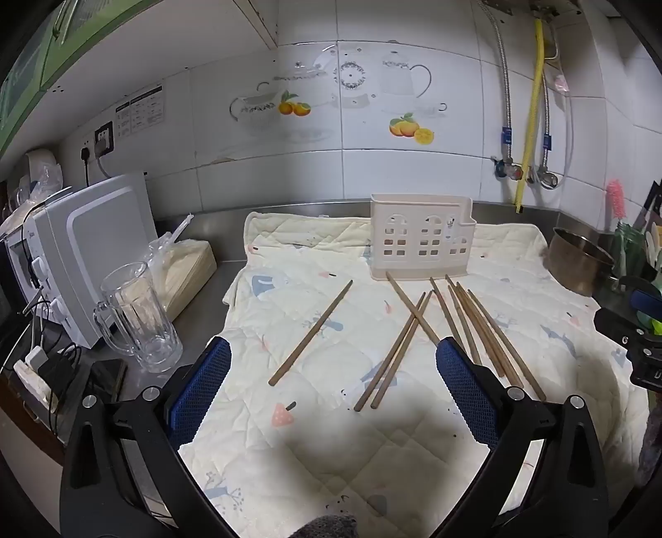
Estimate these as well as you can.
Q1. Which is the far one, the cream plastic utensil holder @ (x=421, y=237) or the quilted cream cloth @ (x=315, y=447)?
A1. The cream plastic utensil holder is further away.

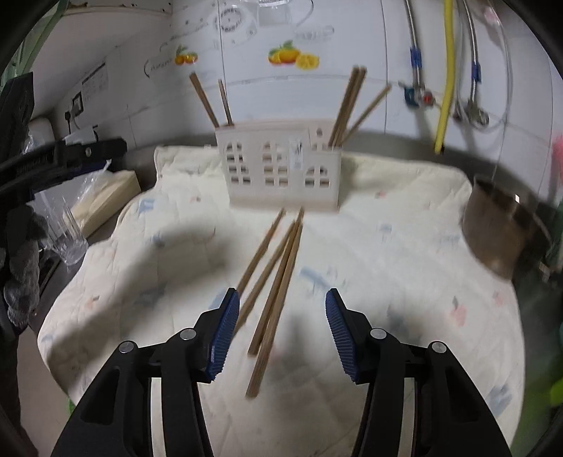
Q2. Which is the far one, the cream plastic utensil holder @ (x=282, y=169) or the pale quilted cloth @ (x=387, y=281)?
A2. The cream plastic utensil holder is further away.

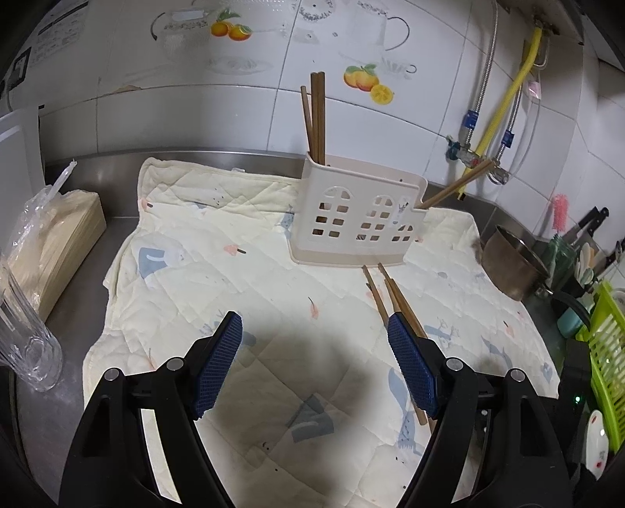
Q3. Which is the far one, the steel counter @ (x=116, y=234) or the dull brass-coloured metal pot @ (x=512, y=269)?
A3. The dull brass-coloured metal pot is further away.

